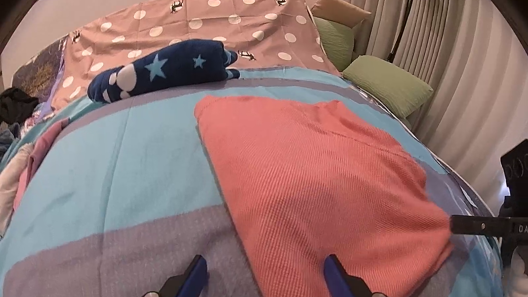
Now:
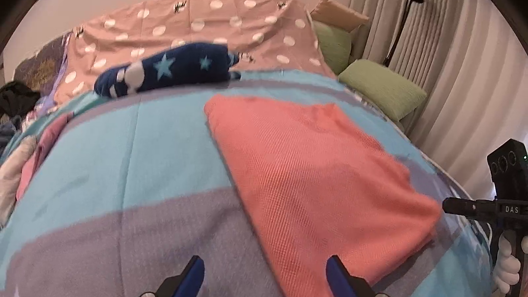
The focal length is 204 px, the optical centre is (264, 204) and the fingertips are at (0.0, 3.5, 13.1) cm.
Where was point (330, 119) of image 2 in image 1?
[334, 118]
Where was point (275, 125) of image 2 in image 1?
[272, 129]
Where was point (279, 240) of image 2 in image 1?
[275, 273]
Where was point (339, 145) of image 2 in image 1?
[344, 147]
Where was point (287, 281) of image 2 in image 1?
out of view
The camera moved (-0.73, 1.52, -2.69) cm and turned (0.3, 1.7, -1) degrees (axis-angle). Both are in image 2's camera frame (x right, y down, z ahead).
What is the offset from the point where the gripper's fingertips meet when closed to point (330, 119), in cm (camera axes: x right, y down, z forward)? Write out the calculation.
Same point in image 1: (334, 118)
Lens distortion: too large to triangulate
Depth by eye ≈ 25.1 cm
Right of the camera ≈ 9.0 cm
Down from the camera ≈ -11.6 cm
Offset = (right, down, depth) - fingertips = (9.0, -11.6, 25.1) - (0.0, 3.5, 13.1) = (9.0, -15.1, 12.0) cm
Between the fingers? no
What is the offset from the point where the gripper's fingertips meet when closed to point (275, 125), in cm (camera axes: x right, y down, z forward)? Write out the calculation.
Same point in image 1: (272, 129)
Lens distortion: small
Without the rotation = (272, 129) rotated by (-0.3, -1.7, 1) degrees = (267, 130)
Parallax in x = 267 - 275 = -8 px, too small to triangulate
Depth by eye ≈ 19.9 cm
Right of the camera ≈ 1.1 cm
Down from the camera ≈ -8.2 cm
Offset = (right, down, depth) - fingertips = (1.1, -8.2, 19.9) - (0.0, 3.5, 13.1) = (1.1, -11.7, 6.8) cm
Between the fingers? no
